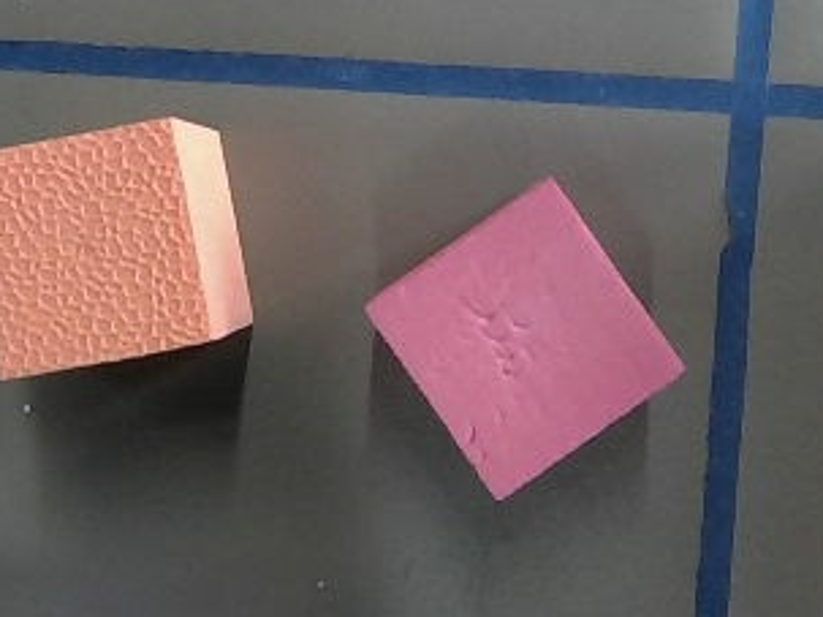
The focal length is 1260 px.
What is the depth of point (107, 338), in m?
0.329
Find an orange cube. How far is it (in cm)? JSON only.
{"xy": [101, 232], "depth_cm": 32.9}
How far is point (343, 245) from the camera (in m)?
0.385
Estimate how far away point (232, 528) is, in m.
0.388
